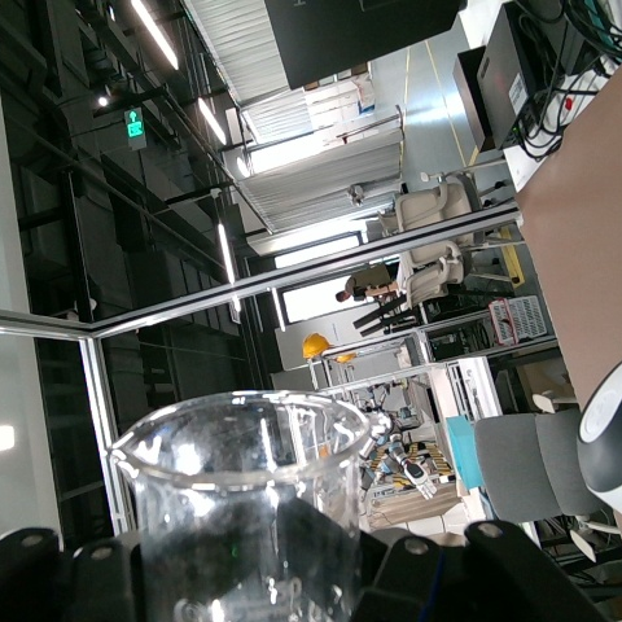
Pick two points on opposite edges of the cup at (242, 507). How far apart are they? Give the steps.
Actual span ≈ 4.5 cm
Edge pixels: (136, 507), (358, 507)
Span in the image = 358 − 136 = 222 px
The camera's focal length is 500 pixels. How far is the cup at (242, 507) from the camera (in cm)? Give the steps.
Distance = focal length × actual span ÷ span in the image = 500 × 4.5 ÷ 222 = 10.1 cm
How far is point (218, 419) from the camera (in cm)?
13.3
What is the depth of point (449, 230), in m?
1.193
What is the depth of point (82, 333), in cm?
122.5
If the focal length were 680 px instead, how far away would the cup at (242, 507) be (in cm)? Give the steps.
Distance = focal length × actual span ÷ span in the image = 680 × 4.5 ÷ 222 = 13.8 cm
